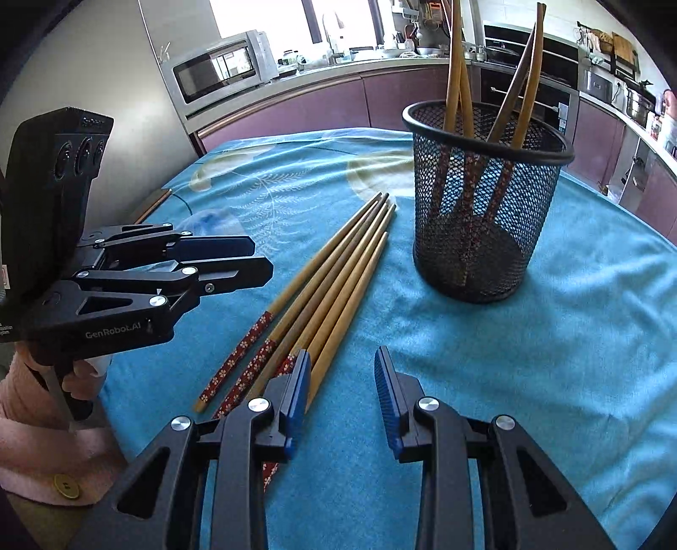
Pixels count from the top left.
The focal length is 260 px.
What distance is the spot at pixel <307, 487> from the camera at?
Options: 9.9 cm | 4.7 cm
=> 9.9 cm
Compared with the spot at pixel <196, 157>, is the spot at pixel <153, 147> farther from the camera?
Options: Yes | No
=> No
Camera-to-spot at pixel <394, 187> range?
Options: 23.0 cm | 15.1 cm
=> 23.0 cm
